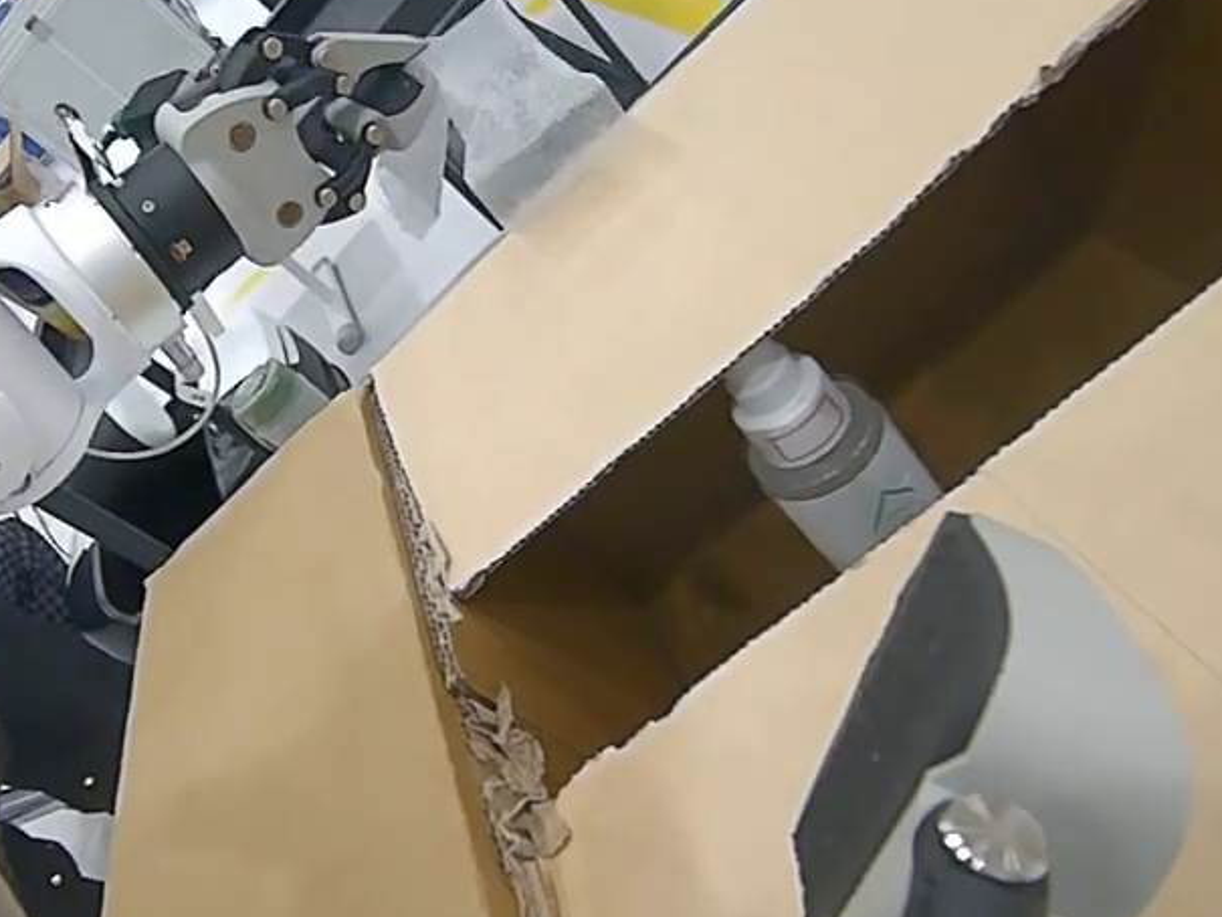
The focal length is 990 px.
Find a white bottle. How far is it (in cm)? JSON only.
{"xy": [829, 453], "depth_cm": 26.1}
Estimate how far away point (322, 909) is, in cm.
21.7
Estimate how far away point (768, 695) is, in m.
0.181
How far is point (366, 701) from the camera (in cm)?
24.4
